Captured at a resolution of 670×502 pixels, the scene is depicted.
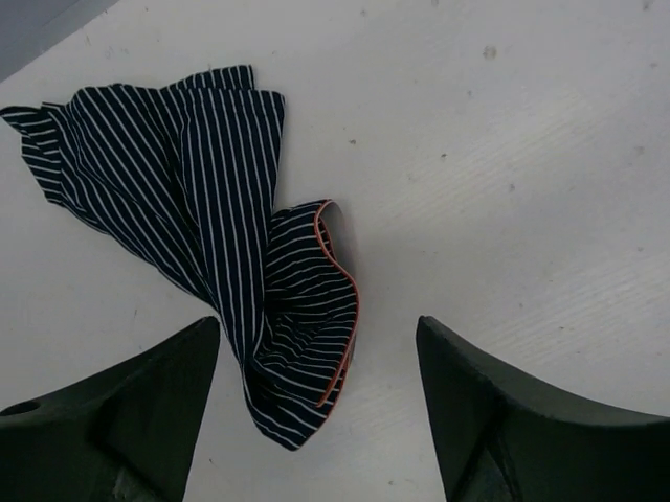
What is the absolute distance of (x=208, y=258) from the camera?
0.762 feet

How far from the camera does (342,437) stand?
26.9 cm

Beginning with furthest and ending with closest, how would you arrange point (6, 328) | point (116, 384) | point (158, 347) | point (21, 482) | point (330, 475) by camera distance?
1. point (6, 328)
2. point (330, 475)
3. point (158, 347)
4. point (116, 384)
5. point (21, 482)

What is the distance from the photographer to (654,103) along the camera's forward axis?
0.234m

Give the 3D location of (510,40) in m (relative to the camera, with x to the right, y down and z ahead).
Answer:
(0.101, -0.129, 0.243)

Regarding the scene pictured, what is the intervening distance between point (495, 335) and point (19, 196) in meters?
0.343

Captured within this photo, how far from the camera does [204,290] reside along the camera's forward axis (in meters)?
0.258

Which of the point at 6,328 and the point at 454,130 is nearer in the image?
the point at 454,130

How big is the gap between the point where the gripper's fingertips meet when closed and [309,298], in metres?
0.104

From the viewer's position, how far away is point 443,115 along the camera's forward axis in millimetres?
250

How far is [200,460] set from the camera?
28.3 cm

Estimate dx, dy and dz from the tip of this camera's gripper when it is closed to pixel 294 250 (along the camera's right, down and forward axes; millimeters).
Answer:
(-20, -27, 98)

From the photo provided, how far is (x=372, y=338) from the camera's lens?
263mm

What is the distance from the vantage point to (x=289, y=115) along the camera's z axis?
0.862 feet

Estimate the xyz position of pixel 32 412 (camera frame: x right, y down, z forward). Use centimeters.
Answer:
(-5.1, 2.6, 6.7)

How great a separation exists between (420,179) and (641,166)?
0.128 metres

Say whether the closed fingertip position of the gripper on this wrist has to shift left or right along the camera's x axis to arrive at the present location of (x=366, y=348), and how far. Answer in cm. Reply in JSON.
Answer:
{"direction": "right", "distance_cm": 2.4}

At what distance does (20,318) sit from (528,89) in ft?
1.249

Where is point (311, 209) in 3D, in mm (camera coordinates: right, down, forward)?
(-18, -26, 236)

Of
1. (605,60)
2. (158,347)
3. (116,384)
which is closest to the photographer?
(116,384)

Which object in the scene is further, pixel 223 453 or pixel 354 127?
pixel 223 453

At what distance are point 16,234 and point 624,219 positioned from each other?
0.408 meters

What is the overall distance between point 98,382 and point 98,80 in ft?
0.886

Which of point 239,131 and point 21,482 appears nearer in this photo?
point 21,482

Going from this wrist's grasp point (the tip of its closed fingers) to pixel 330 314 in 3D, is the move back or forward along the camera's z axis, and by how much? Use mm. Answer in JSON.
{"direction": "forward", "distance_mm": 98}

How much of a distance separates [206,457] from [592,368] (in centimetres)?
25.9

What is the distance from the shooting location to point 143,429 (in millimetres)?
90
